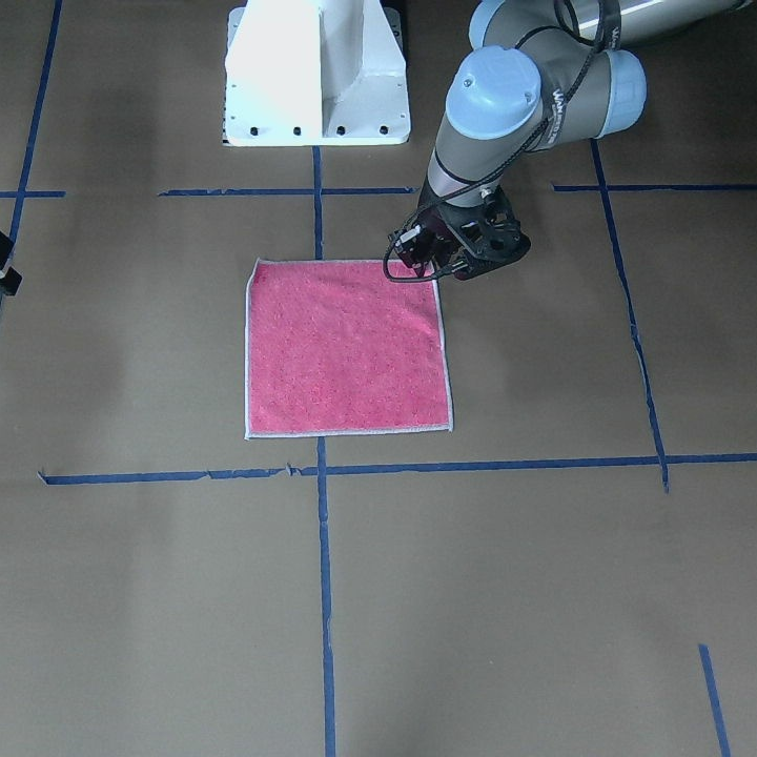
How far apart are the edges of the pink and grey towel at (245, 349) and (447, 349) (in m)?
0.25
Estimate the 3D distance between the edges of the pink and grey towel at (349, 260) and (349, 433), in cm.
23.7
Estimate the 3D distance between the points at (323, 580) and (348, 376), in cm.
24.3
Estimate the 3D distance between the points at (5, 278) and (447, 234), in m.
0.44
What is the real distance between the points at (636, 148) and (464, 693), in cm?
78.8
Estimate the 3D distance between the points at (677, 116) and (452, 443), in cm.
63.2
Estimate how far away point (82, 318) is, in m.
0.90
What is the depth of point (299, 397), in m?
0.87
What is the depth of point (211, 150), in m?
1.02
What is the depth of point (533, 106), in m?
0.64
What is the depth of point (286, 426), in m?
0.85
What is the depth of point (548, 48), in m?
0.70
